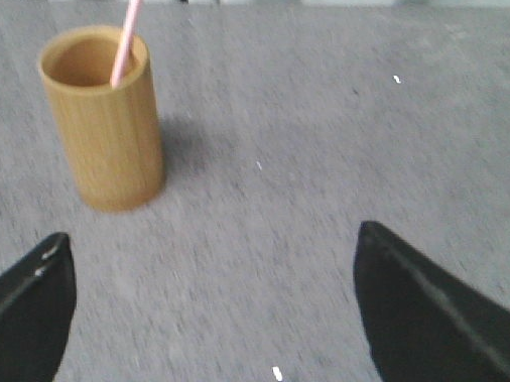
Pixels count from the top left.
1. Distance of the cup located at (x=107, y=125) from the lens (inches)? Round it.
Estimated at 14 in.
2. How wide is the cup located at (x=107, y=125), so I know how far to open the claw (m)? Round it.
I'd put it at 0.07 m.
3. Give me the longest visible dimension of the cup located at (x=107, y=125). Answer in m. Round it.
I'd put the cup located at (x=107, y=125) at 0.15 m.
